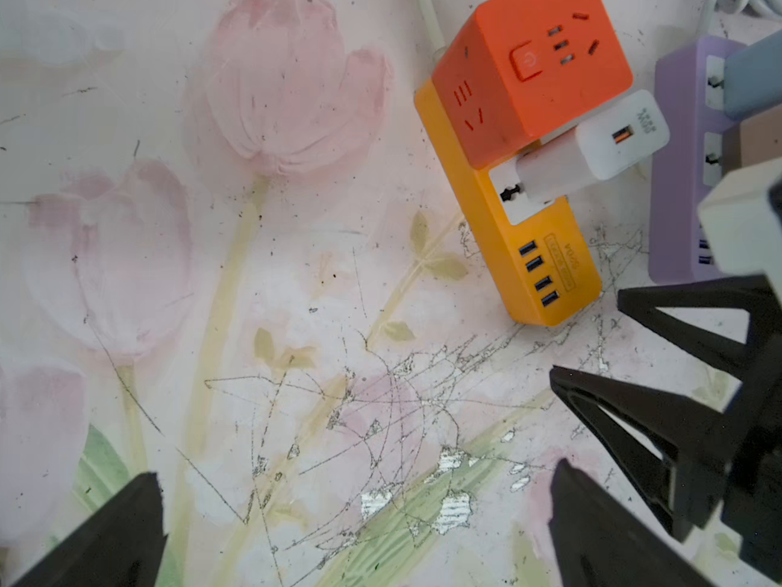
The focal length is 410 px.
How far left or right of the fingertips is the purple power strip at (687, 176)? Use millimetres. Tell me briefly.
221 mm to the right, more or less.

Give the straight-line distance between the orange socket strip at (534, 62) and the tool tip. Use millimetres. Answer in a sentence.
The gap is 172 mm.

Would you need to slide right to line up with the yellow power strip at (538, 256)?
Yes

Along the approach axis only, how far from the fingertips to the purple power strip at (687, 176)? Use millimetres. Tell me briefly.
About 206 mm.

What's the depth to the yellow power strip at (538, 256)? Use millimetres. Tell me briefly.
243 mm or so.

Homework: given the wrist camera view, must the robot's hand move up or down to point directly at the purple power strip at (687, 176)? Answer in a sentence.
Go up.

